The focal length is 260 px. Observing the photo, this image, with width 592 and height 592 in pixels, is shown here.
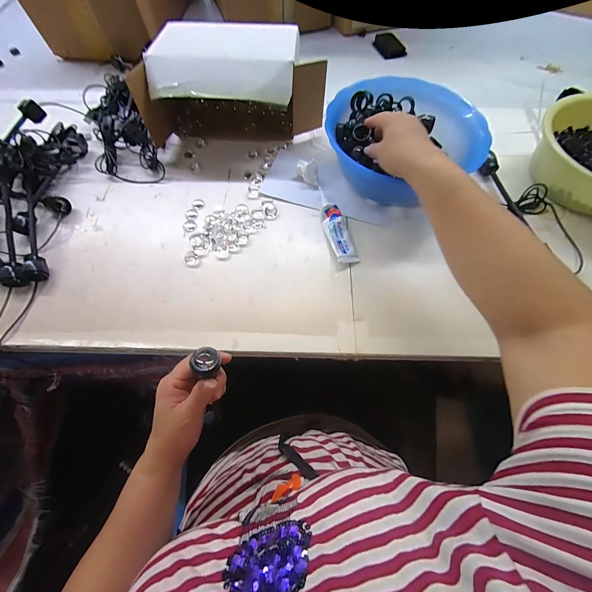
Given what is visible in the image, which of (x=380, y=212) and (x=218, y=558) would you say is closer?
(x=218, y=558)

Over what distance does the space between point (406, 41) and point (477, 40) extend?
0.188 meters

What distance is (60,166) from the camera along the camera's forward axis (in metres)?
0.471

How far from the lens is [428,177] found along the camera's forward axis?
11.46 inches

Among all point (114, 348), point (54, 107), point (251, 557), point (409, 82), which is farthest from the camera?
point (54, 107)

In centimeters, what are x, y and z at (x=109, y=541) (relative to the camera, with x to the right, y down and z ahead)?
(-18.0, 23.8, 24.9)

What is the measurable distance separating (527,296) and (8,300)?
0.627 meters

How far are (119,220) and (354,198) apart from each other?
41.1cm

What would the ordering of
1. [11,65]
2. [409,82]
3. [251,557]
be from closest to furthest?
[251,557]
[409,82]
[11,65]

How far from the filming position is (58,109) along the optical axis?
1.667 ft

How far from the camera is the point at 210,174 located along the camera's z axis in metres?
0.485

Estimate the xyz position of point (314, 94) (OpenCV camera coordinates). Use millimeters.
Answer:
(32, -358, 456)

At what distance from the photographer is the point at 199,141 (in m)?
0.514

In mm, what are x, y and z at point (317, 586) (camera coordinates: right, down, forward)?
(16, 207, 183)

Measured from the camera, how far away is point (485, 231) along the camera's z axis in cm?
25.8

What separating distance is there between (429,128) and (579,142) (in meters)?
0.284

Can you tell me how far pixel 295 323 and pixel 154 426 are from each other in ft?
0.654

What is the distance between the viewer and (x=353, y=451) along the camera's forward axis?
1.134ft

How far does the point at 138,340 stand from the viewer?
351 mm

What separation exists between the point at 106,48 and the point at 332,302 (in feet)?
2.738

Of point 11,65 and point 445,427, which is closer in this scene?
point 445,427

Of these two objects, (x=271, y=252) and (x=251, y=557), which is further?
(x=271, y=252)

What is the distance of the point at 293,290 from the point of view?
0.385 metres
